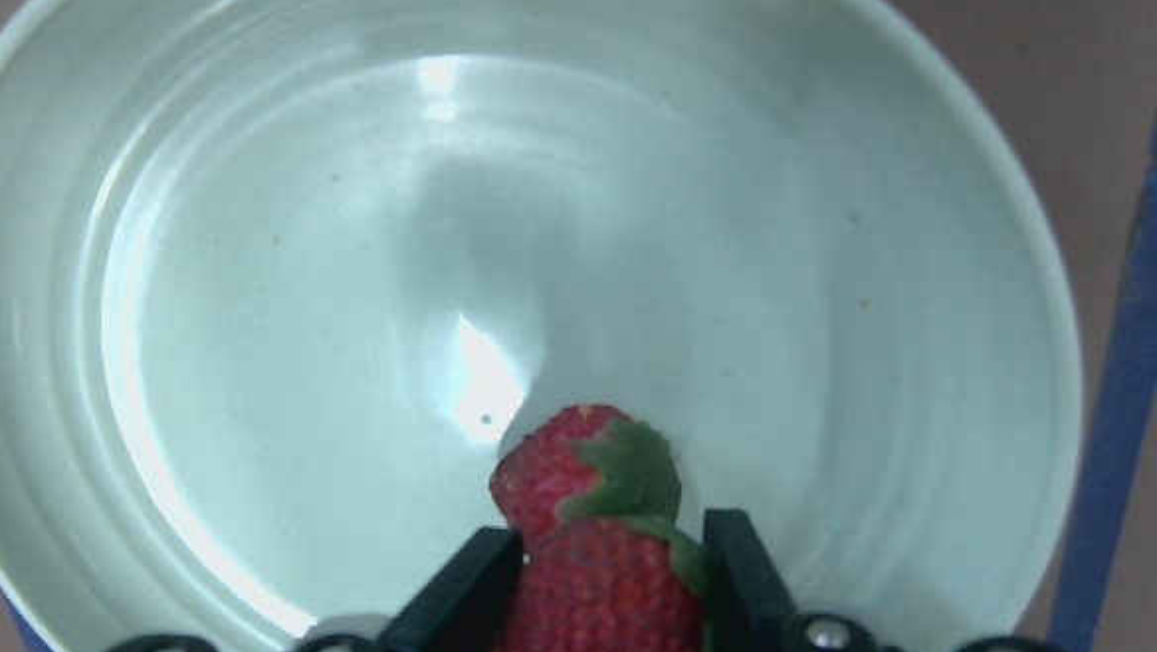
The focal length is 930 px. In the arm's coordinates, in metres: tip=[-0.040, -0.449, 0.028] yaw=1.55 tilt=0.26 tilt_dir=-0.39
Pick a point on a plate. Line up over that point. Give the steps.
Plate: pixel (349, 175)
Where the gripper would land: (605, 566)
Offset right in the image ≈ -0.045 m
Offset up in the image ≈ 0.062 m
Image right, in the arm's axes = (cos(yaw), sin(yaw)) = (cos(1.55), sin(1.55)) = (0.021, 1.000)
Image up, in the arm's axes = (-sin(yaw), cos(yaw)) = (-1.000, 0.021)
Move = offset right × image right + offset up × image up = -0.045 × (0.021, 1.000) + 0.062 × (-1.000, 0.021) = (-0.063, -0.044) m
Target = tip + move = (-0.040, -0.449) + (-0.063, -0.044) = (-0.103, -0.493) m
Distance to move = √((-0.063)² + (-0.044)²) = 0.077 m
Lined up to begin with (within 0.02 m)? 0.077 ≥ 0.02, so no
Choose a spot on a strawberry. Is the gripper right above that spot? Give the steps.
Strawberry: pixel (591, 462)
Where the gripper would land: (605, 566)
Offset right in the image ≈ -0.003 m
Offset up in the image ≈ 0.019 m
Image right, in the arm's axes = (cos(yaw), sin(yaw)) = (cos(1.55), sin(1.55)) = (0.021, 1.000)
Image up, in the arm's axes = (-sin(yaw), cos(yaw)) = (-1.000, 0.021)
Move = offset right × image right + offset up × image up = -0.003 × (0.021, 1.000) + 0.019 × (-1.000, 0.021) = (-0.019, -0.003) m
Target = tip + move = (-0.040, -0.449) + (-0.019, -0.003) = (-0.059, -0.452) m
Distance to move = √((-0.019)² + (-0.003)²) = 0.019 m
Lined up (within 0.02 m)? 0.019 < 0.02, so yes
